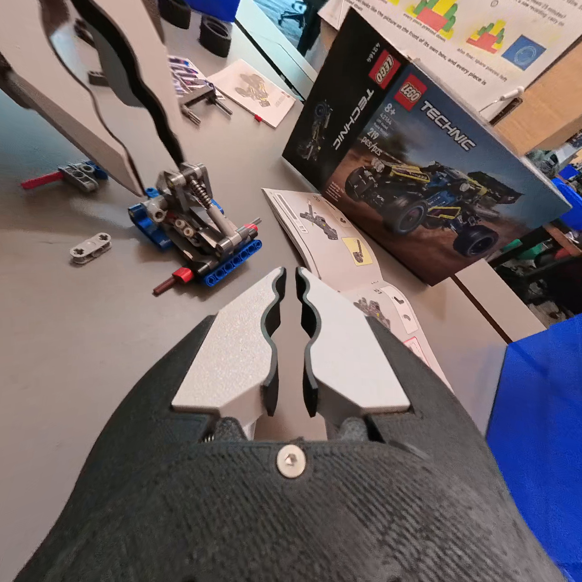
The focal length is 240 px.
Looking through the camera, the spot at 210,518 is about 4.2 centimeters away.
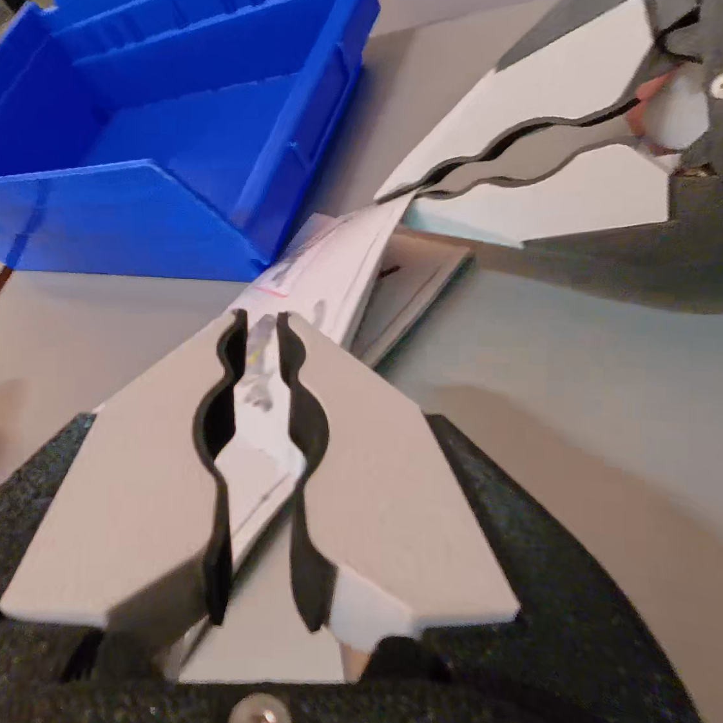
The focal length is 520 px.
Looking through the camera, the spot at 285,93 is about 37.6 centimeters away.
